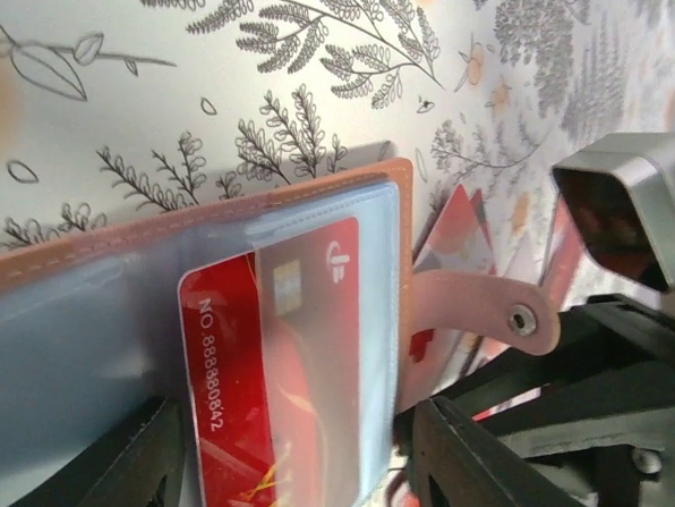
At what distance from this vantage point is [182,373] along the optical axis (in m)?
0.10

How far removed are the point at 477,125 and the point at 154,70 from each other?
141 mm

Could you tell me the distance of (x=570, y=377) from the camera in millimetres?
176

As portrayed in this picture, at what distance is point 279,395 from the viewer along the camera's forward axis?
109 mm

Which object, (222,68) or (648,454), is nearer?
(222,68)

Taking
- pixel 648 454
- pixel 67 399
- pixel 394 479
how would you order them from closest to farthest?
pixel 67 399 → pixel 648 454 → pixel 394 479

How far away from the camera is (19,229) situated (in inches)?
2.82

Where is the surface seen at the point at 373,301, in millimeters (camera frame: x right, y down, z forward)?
(9, 13, 136)

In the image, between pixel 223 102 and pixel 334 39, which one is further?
pixel 334 39

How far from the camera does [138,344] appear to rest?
0.287 ft

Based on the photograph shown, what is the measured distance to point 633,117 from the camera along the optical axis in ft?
1.42

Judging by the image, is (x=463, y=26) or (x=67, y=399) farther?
(x=463, y=26)

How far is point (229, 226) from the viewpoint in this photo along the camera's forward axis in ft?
0.31

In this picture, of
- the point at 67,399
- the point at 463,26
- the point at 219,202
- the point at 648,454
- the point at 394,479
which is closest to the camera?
the point at 67,399

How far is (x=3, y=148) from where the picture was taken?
68 millimetres

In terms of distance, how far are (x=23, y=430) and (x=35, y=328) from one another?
0.66 inches

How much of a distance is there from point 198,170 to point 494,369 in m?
0.13

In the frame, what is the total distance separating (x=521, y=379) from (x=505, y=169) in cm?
9.8

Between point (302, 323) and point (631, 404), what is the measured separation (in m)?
0.09

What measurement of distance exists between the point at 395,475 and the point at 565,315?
8.7cm

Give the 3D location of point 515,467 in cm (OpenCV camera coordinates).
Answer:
(2.4, 2.8, 6.8)

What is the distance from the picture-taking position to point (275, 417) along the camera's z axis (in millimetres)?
110

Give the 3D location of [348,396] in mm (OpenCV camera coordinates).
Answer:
(3, 38, 134)
